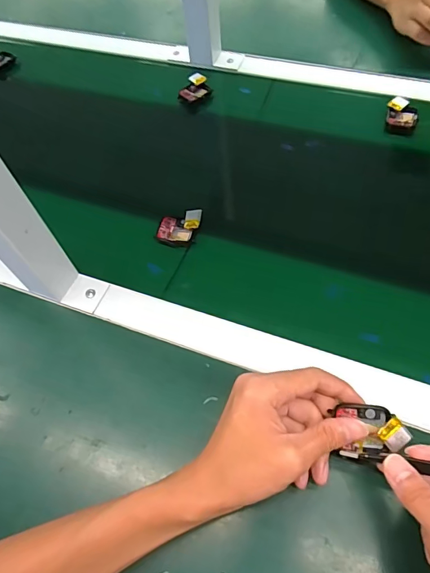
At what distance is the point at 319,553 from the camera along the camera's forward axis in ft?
1.006

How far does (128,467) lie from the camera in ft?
1.140

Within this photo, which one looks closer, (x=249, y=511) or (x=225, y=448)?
(x=225, y=448)

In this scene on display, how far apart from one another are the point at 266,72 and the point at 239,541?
0.602 meters

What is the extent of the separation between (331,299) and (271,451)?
7.66 inches

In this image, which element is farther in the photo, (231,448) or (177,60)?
(177,60)

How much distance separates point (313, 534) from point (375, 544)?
45 mm

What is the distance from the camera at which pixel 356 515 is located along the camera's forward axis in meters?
0.313

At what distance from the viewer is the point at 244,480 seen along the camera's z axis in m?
0.280

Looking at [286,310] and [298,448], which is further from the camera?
[286,310]

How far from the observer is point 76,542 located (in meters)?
0.271

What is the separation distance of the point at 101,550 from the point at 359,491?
7.67 inches

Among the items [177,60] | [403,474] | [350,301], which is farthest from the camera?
[177,60]

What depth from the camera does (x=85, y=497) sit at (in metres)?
0.334

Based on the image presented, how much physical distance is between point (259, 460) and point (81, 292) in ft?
0.852

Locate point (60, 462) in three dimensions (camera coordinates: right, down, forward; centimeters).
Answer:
(-13.4, 15.2, 35.2)

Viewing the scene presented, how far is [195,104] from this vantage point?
0.589m

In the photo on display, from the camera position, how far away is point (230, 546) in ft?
1.024

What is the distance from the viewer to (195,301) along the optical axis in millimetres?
435

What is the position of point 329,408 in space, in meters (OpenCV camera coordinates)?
(0.090, 0.095, 0.318)

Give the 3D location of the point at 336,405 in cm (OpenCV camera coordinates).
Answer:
(9.4, 9.3, 31.7)

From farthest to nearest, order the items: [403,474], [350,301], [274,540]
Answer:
1. [350,301]
2. [274,540]
3. [403,474]
